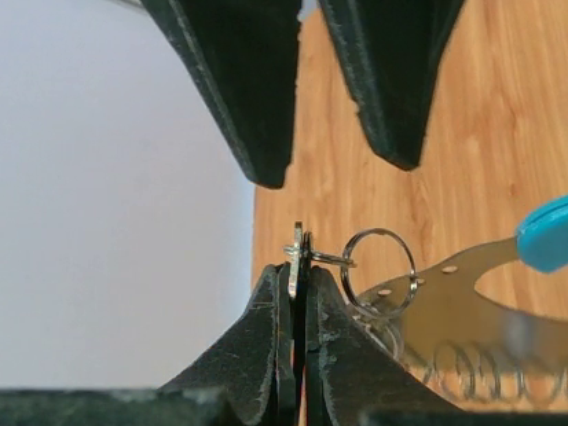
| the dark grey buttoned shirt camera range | no dark grey buttoned shirt visible |
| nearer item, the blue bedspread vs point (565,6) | no blue bedspread in view |
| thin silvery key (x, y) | (296,259) |
